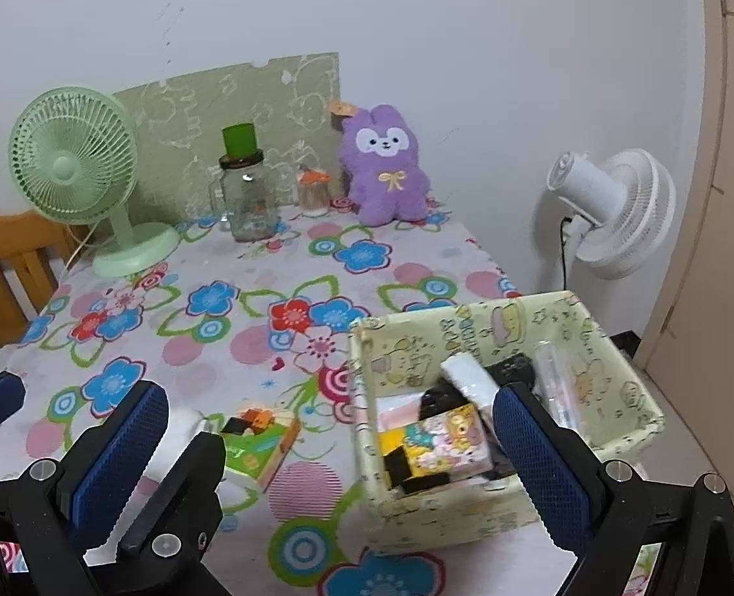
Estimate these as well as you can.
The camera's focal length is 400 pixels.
What's the camera depth reading for the surface at (x=191, y=536)?
Options: 7.6 centimeters | 15.9 centimeters
Answer:
7.6 centimeters
What is the depth value of the surface at (x=604, y=371)?
Options: 37.9 centimeters | 80.3 centimeters | 55.2 centimeters | 26.1 centimeters
Answer:
26.1 centimeters
The surface at (x=445, y=419) and the surface at (x=108, y=247): which one is nearer to the camera?
Options: the surface at (x=108, y=247) | the surface at (x=445, y=419)
Answer:
the surface at (x=445, y=419)
Now determine: the surface at (x=114, y=462) or the surface at (x=373, y=9), which is farther from the camera?
Options: the surface at (x=373, y=9) | the surface at (x=114, y=462)
Answer:
the surface at (x=373, y=9)
How far is the surface at (x=464, y=105) from me, looking through this camera?
Options: 70.6 centimeters | 32.5 centimeters | 15.0 centimeters
Answer:
70.6 centimeters
Compute the norm of the vector from the surface at (x=108, y=247) to the surface at (x=604, y=371).
Options: 38.5 centimeters | 74.5 centimeters
Answer:
74.5 centimeters
Straight-line distance, the surface at (x=445, y=419) to the surface at (x=114, y=462)?
Options: 10.8 centimeters | 16.1 centimeters | 24.0 centimeters
Answer:
24.0 centimeters
